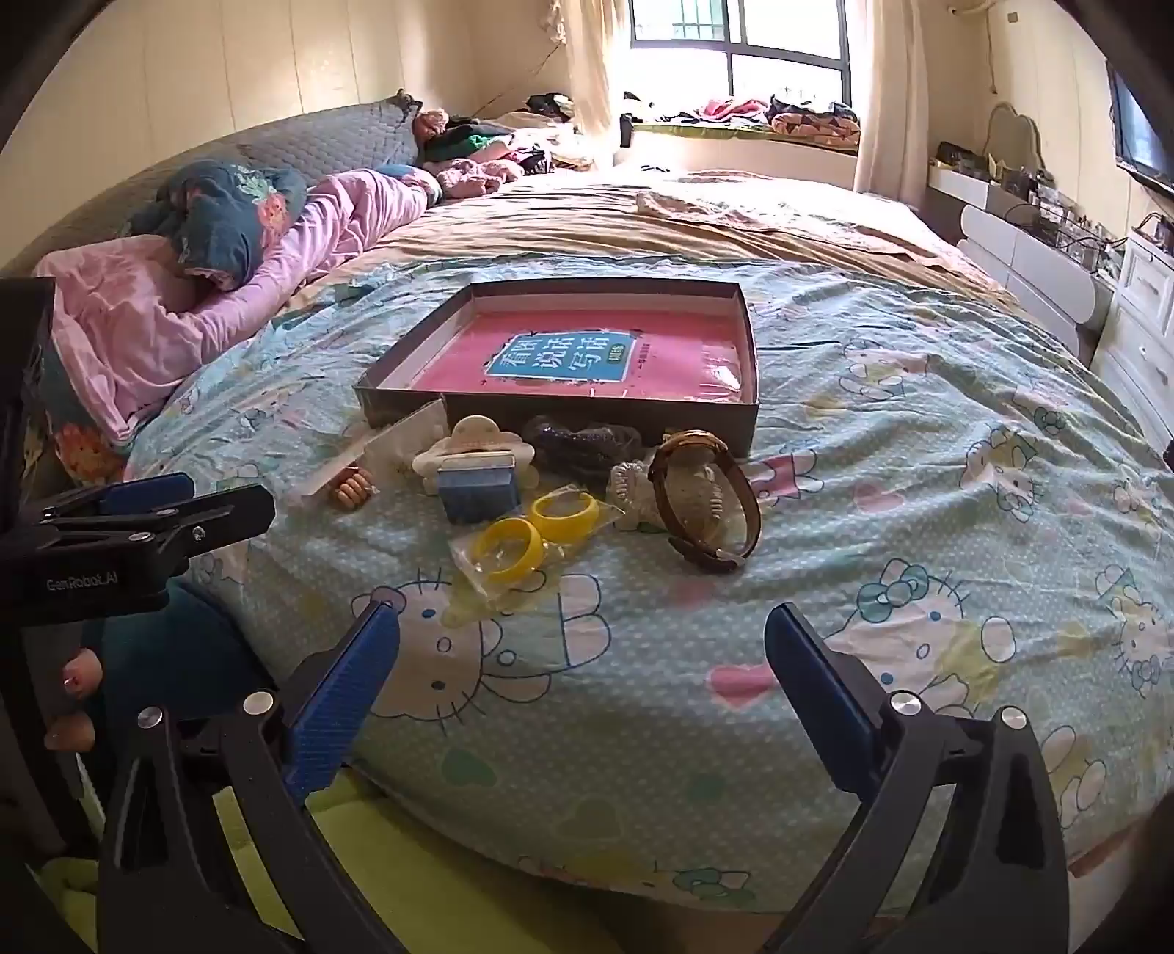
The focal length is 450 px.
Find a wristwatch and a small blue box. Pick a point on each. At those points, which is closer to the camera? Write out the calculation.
Wristwatch: at (715, 561), depth ≈ 21.1 cm
Small blue box: at (475, 494), depth ≈ 24.4 cm
Comparison: 21.1 < 24.4
Closer: wristwatch
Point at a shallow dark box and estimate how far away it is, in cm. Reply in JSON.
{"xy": [385, 392], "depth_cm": 31.6}
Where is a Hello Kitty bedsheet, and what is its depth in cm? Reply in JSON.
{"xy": [968, 514], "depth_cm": 21.2}
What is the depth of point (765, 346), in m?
0.38
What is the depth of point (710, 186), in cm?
115.5
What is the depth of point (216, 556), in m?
0.27
